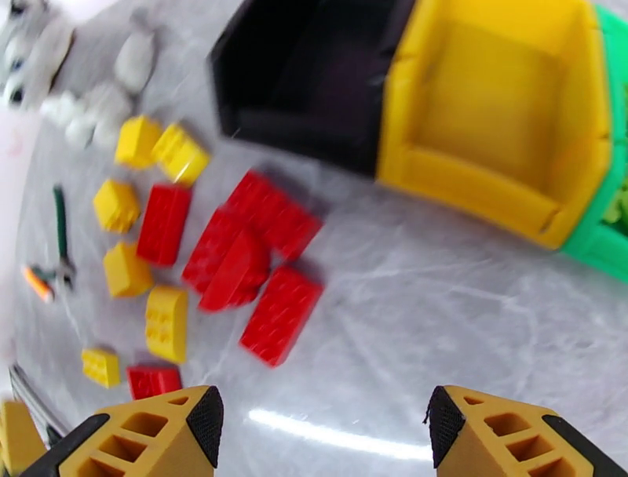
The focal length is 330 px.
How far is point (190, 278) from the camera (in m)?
0.23
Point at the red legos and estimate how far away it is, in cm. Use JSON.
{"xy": [250, 251], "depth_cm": 20.7}
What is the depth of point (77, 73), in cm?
21.4
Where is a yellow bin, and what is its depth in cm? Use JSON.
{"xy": [502, 118], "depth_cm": 19.7}
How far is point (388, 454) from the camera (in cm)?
19.8
